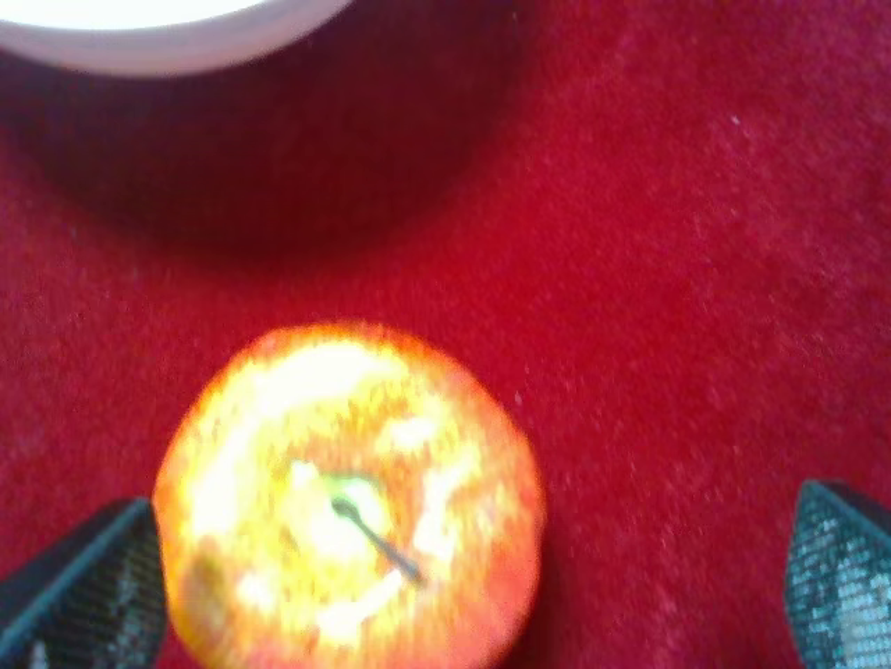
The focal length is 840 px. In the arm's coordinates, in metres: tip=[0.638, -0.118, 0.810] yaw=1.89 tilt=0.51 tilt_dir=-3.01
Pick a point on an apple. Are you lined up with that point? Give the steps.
Apple: pixel (350, 503)
Where the gripper would land: (458, 538)
Gap right in the image ≈ -0.018 m
Gap up in the image ≈ 0.006 m
Image right, in the arm's axes = (cos(yaw), sin(yaw)) = (cos(1.89), sin(1.89)) = (-0.314, 0.949)
Image up, in the arm's axes = (-sin(yaw), cos(yaw)) = (-0.949, -0.314)
Move = gap right × image right + gap up × image up = -0.018 × (-0.314, 0.949) + 0.006 × (-0.949, -0.314) = (0.000, -0.019) m
Goal = tip + move = (0.638, -0.118) + (0.000, -0.019) = (0.638, -0.137) m
Distance to move = √(0.000² + (-0.019)²) = 0.019 m
Lined up (within 0.02 m)? 0.019 < 0.02, so yes
